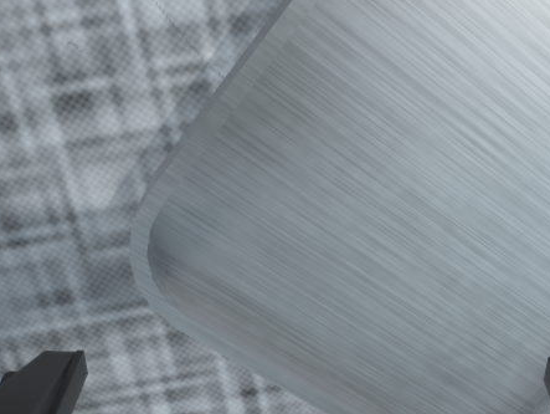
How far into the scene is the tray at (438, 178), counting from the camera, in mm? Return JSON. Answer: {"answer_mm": 217}
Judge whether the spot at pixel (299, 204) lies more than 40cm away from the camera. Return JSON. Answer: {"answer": false}
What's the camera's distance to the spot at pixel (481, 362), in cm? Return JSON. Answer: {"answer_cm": 24.7}
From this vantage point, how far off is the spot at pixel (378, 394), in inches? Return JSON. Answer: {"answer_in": 9.9}
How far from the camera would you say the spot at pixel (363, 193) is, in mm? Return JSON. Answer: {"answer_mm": 219}
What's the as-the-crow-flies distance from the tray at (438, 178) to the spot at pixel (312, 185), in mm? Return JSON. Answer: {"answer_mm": 38}
